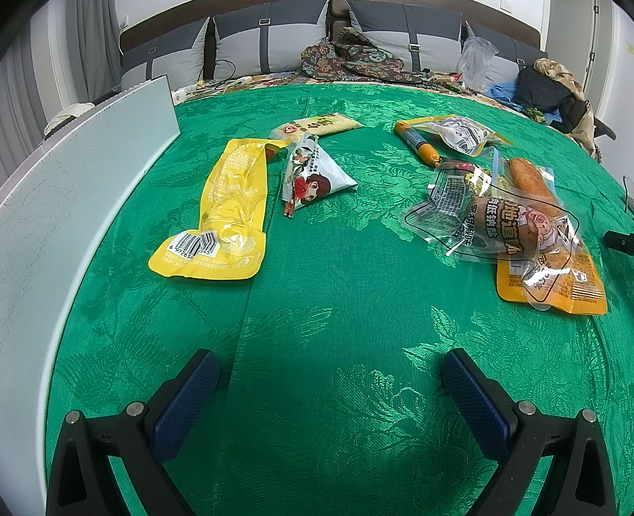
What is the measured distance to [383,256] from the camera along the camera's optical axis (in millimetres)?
150

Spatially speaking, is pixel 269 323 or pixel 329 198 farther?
pixel 329 198

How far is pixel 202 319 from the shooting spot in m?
0.128

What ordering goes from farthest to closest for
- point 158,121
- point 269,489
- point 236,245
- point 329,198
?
point 158,121 > point 329,198 > point 236,245 > point 269,489

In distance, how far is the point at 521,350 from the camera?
104mm

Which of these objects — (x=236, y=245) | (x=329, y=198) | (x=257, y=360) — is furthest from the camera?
(x=329, y=198)

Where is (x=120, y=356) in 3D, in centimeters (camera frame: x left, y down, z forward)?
(11.4, 5.4, 11.2)

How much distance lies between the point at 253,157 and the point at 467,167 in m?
0.169

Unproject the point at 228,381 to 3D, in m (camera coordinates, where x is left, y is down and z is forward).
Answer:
(0.041, 0.055, 0.106)

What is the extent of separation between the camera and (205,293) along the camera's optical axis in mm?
139

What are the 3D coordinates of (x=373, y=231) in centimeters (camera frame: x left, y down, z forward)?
(-3.6, -1.7, 16.5)

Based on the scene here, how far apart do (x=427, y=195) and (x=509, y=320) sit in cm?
11.3

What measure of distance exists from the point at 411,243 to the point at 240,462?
15.1 centimetres

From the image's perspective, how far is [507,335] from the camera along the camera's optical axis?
0.364 feet

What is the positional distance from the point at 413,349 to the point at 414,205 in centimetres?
10.9

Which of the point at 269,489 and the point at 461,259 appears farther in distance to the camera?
the point at 461,259

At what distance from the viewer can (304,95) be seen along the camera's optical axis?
400 mm

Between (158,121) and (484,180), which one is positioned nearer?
(484,180)

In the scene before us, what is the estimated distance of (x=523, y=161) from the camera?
0.587 feet

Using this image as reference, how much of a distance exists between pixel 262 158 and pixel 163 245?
10.9cm

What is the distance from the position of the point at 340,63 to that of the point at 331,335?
43.35 inches

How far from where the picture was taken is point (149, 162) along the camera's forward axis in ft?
0.847

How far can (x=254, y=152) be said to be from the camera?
20.7cm
